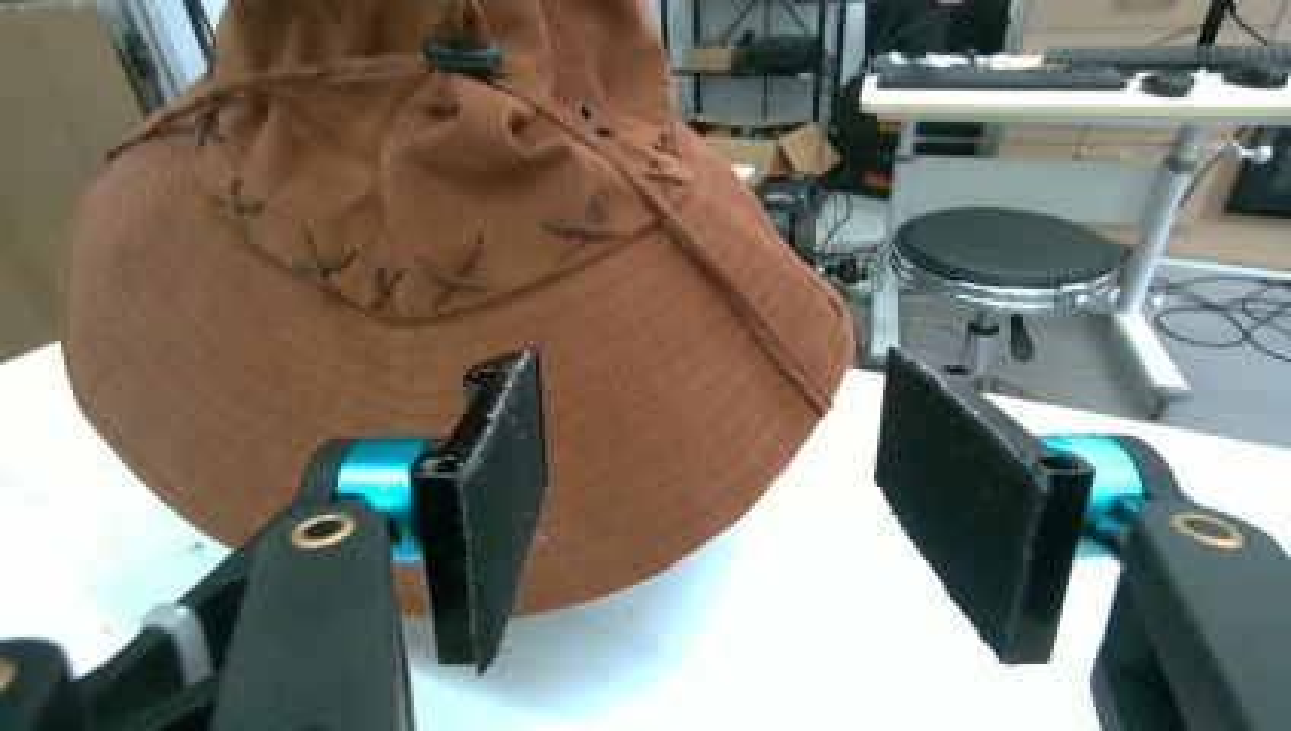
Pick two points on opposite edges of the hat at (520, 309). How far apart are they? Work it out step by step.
Real size ≈ 31.6 cm
Endpoints: (62, 309), (847, 309)
Size in pixels = 847 - 62 = 785 px
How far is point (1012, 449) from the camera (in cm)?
7.7
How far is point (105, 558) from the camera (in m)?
0.33
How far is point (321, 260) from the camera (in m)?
0.23
